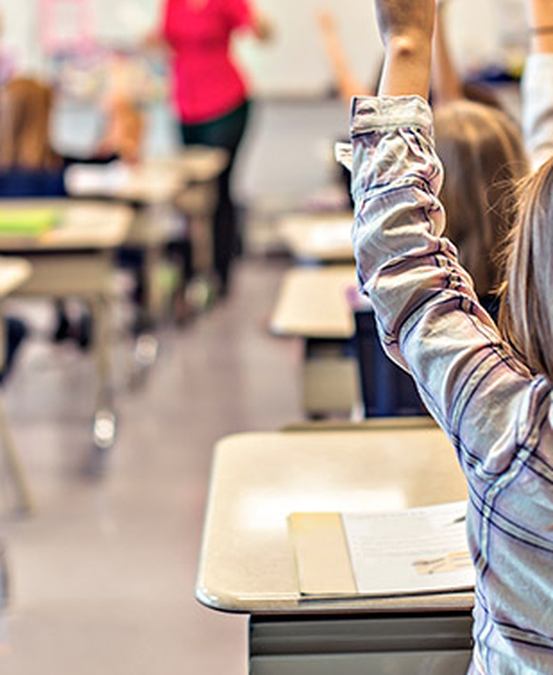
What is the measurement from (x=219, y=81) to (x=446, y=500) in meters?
4.73

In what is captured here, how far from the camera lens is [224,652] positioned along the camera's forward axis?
2.79 m

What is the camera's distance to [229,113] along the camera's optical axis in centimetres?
619

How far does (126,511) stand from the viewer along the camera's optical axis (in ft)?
11.8

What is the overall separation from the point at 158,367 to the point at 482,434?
3986 mm

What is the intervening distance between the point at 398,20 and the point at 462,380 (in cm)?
33

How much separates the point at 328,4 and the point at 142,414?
10.2 ft

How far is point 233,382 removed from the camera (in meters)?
4.85

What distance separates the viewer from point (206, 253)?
6165 mm

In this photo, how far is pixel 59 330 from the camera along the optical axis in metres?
4.99

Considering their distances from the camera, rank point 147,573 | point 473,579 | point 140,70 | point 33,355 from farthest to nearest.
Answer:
point 140,70, point 33,355, point 147,573, point 473,579

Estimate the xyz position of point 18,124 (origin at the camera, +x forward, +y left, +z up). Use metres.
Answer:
(4.39, 0.82, 0.68)

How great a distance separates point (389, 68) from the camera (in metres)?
1.23

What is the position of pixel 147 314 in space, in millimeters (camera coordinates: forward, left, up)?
(5095, 470, 85)

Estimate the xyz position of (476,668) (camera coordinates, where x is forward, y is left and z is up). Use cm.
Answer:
(124, -17, -29)

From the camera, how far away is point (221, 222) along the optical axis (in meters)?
6.13

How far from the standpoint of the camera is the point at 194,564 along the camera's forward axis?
10.7 ft

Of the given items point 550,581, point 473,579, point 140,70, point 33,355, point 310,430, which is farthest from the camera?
point 140,70

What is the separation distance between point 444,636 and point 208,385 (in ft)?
11.2

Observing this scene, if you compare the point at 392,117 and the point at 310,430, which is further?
the point at 310,430

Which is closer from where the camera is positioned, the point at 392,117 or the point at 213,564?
the point at 392,117

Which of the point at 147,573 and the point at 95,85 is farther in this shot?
the point at 95,85

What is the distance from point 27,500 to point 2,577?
2.05 ft
